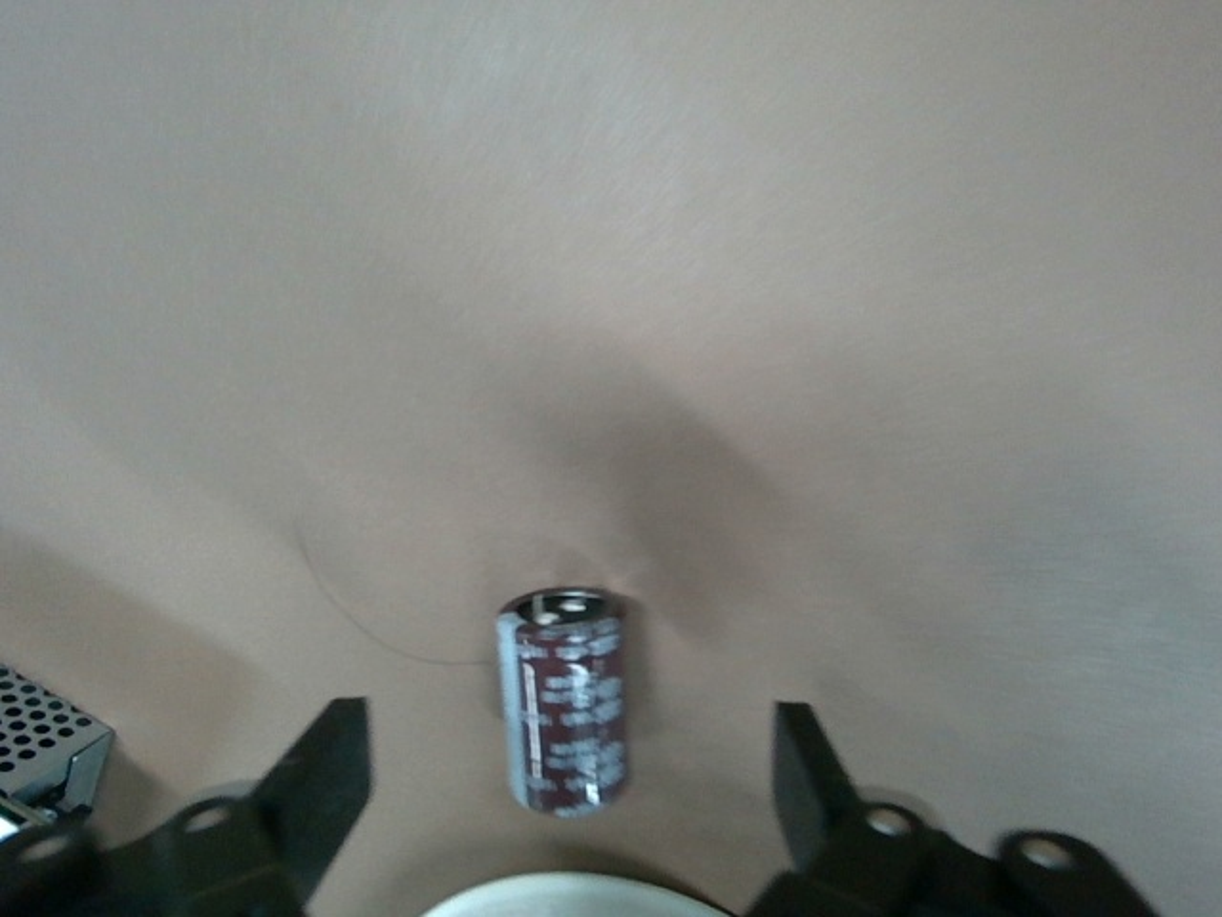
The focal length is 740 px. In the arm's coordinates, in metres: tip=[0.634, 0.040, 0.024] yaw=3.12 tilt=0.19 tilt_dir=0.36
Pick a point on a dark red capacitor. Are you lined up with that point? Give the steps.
Dark red capacitor: pixel (564, 726)
Spot straight below the gripper: (575, 735)
Offset right in the image ≈ -0.002 m
Offset up in the image ≈ 0.002 m
Image right, in the arm's axes = (cos(yaw), sin(yaw)) = (cos(3.12), sin(3.12)) = (-1.000, 0.022)
Image up, in the arm's axes = (-sin(yaw), cos(yaw)) = (-0.022, -1.000)
Move = offset right × image right + offset up × image up = -0.002 × (-1.000, 0.022) + 0.002 × (-0.022, -1.000) = (0.002, -0.002) m
Target = tip + move = (0.634, 0.040) + (0.002, -0.002) = (0.636, 0.038) m
Length of the move = √(0.002² + (-0.002)²) = 0.003 m
Lined up (within 0.02 m)? 0.003 < 0.02, so yes
